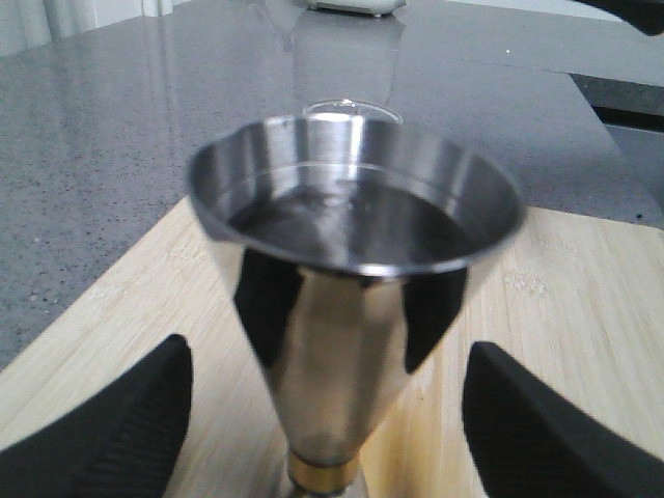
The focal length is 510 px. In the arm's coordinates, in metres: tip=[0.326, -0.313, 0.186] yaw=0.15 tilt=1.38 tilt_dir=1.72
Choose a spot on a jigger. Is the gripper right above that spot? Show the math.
Jigger: pixel (354, 228)
Spot straight below the gripper: (330, 373)
Error right in the picture ≈ 0.002 m
Error up in the picture ≈ -0.006 m (as if seen from straight overhead; perspective puts the point's pixel above the landing spot)
Picture right, in the arm's axes = (cos(yaw), sin(yaw)) = (cos(0.15), sin(0.15)) = (0.989, 0.149)
Picture up, in the arm's axes = (-sin(yaw), cos(yaw)) = (-0.149, 0.989)
Move = error right * picture right + error up * picture up = 0.002 * (0.989, 0.149) + (-0.006) * (-0.149, 0.989) = (0.003, -0.006) m
New position = tip + move = (0.326, -0.313) + (0.003, -0.006) = (0.329, -0.319) m
Length of the move = sqrt(0.003^2 + (-0.006)^2) = 0.007 m
Lined up (within 0.02 m)? 0.007 < 0.02, so yes
